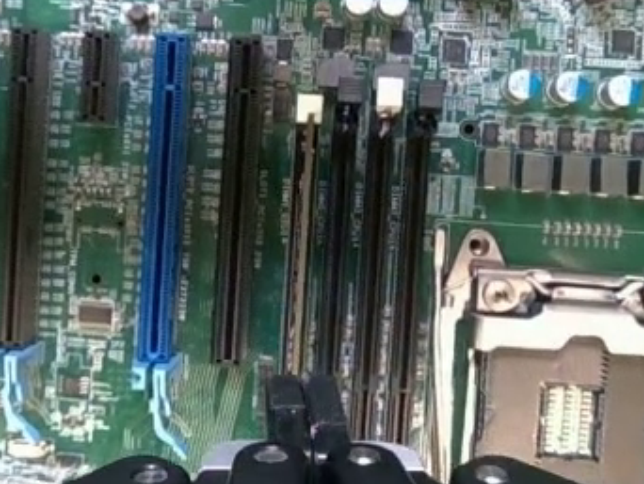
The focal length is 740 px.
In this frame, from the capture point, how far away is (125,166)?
0.206 meters

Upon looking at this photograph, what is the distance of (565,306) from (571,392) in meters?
0.025

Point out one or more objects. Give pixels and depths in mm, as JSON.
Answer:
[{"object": "ram", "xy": [305, 238], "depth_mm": 207}, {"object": "CPU socket", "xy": [575, 388], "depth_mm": 215}]

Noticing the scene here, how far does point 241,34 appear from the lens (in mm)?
204

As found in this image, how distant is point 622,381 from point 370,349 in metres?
0.069

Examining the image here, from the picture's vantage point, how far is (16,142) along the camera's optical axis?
0.195 meters

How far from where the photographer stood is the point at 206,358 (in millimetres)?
211

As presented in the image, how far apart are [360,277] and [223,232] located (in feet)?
0.131

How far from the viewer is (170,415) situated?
0.696 feet

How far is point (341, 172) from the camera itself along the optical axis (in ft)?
0.674

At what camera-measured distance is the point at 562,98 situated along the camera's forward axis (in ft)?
0.666

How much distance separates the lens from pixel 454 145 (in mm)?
209

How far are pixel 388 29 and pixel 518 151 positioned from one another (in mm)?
49

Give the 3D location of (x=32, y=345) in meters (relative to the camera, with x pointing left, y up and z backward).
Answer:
(0.082, -0.029, -0.205)

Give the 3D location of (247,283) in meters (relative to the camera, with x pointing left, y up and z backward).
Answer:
(0.021, -0.011, -0.205)
